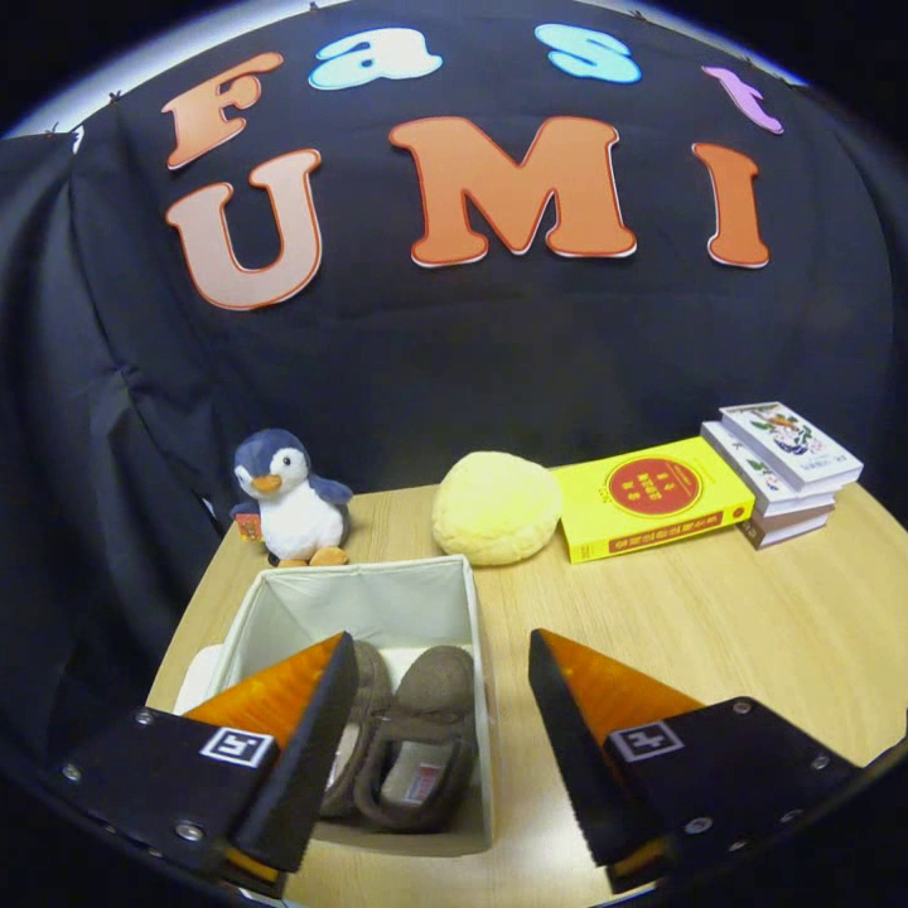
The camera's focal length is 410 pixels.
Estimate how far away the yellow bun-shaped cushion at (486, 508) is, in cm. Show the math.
Physical span ≈ 15.6 cm
Edge pixels: (433, 508), (561, 508)
Apparent span = 561 − 433 = 128 px
Depth = focal length × physical span / apparent span = 410 × 15.6 / 128 = 50.0 cm
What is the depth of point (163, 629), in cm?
74.3
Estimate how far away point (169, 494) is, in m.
0.79
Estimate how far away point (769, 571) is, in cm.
39.5
